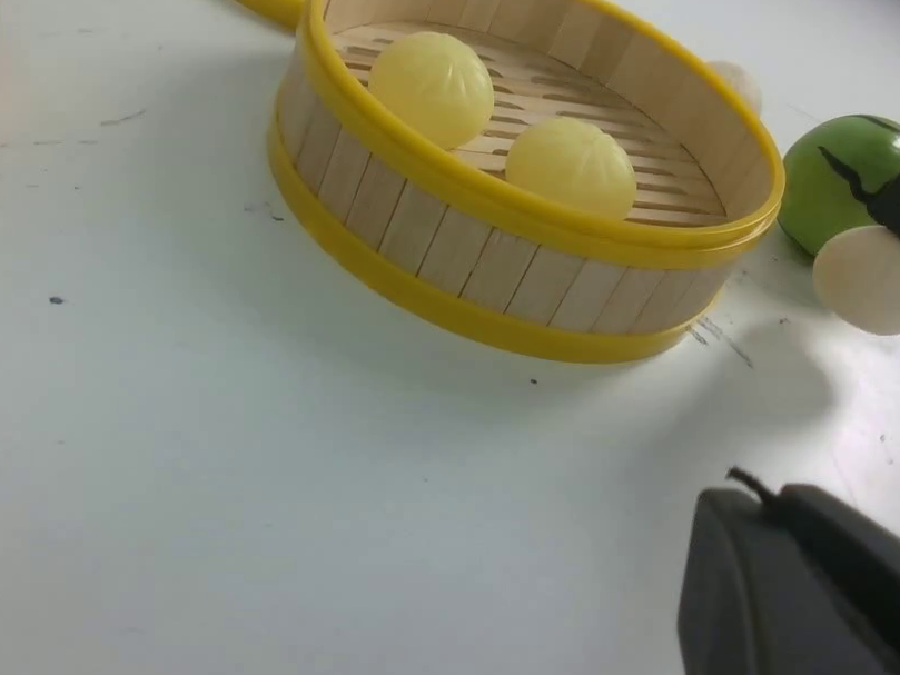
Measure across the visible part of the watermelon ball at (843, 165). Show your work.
True span ≈ 6.9 cm
Opposite edges: (798, 243), (873, 117)
Apparent span = √((873 − 798)² + (243 − 117)²) = 147 px
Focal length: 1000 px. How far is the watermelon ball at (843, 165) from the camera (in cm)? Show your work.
Distance from the camera = focal length × true span / apparent span = 1000 × 6.9 / 147 = 46.9 cm
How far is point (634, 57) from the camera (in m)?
0.514
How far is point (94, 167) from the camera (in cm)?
39.2
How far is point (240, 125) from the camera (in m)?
0.449
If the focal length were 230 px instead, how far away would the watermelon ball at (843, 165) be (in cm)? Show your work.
Distance from the camera = focal length × true span / apparent span = 230 × 6.9 / 147 = 10.8 cm
